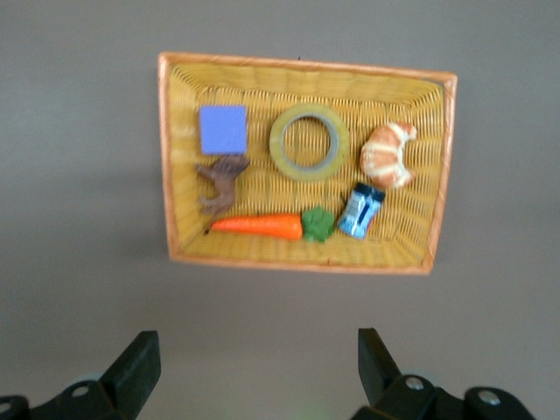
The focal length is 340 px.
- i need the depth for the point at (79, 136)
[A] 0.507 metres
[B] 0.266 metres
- A
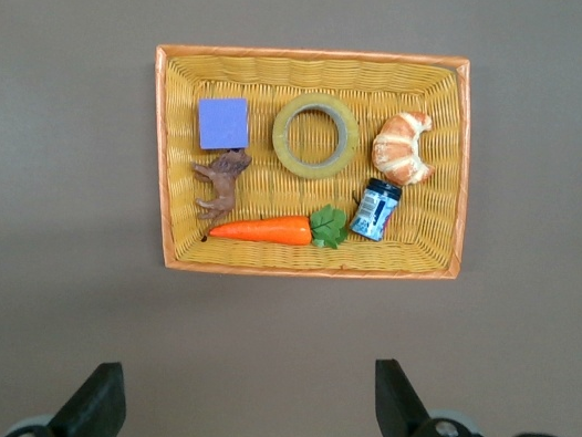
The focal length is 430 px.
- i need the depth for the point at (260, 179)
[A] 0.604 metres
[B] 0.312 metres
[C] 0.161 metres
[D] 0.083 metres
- A
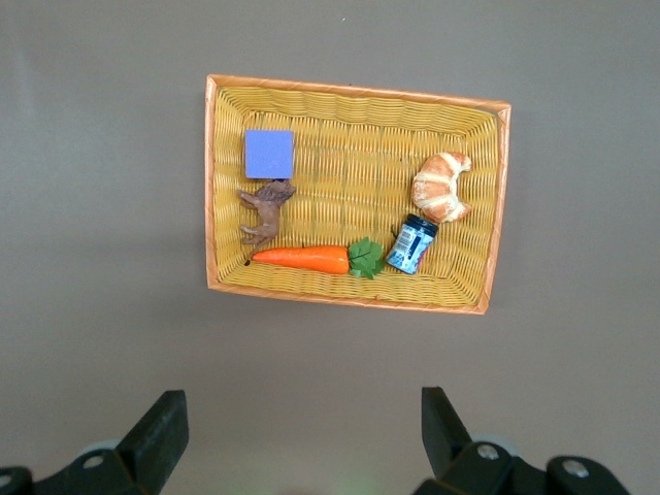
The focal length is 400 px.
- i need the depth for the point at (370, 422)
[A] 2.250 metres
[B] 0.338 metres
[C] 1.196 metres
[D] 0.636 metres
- D
